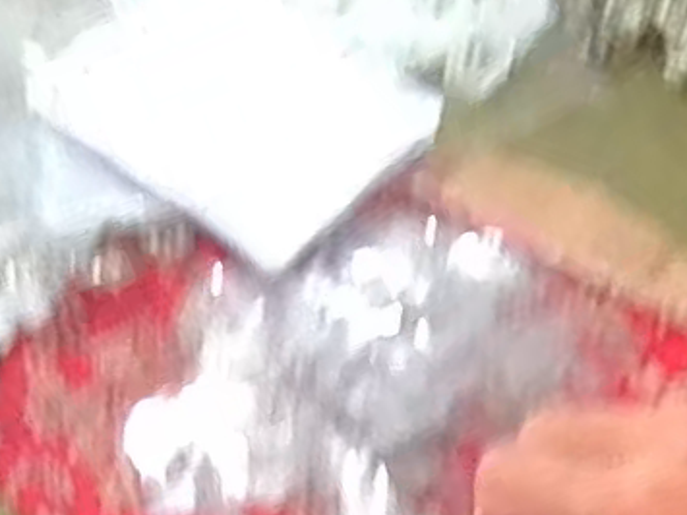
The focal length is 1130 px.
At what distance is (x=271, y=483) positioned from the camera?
32.8 cm

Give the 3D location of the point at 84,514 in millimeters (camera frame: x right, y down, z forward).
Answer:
(-77, 76, 329)

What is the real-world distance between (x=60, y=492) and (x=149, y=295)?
0.253 feet

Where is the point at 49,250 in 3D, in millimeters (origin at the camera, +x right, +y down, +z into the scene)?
(-102, -2, 384)

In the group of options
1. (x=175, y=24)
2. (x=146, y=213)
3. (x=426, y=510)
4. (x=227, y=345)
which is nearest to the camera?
(x=426, y=510)

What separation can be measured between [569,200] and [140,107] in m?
0.162

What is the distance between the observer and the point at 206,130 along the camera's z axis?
1.387ft

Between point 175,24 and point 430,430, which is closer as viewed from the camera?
point 430,430

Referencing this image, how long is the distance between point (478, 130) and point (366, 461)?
0.504ft

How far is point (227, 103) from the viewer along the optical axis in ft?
1.415

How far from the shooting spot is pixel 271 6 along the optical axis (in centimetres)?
46.3

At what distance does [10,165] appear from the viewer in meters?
0.408

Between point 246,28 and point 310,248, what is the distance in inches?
4.88

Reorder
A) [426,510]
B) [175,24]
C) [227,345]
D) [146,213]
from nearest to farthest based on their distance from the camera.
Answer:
[426,510]
[227,345]
[146,213]
[175,24]

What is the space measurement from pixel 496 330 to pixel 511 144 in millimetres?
92

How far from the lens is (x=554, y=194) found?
15.79 inches

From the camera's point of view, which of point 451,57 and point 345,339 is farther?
point 451,57

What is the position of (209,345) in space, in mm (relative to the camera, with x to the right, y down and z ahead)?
(-43, 29, 362)

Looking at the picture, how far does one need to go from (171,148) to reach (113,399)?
0.107m

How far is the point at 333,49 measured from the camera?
0.450m

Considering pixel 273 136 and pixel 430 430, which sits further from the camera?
pixel 273 136

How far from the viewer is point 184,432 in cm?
34.1

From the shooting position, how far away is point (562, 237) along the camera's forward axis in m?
0.384
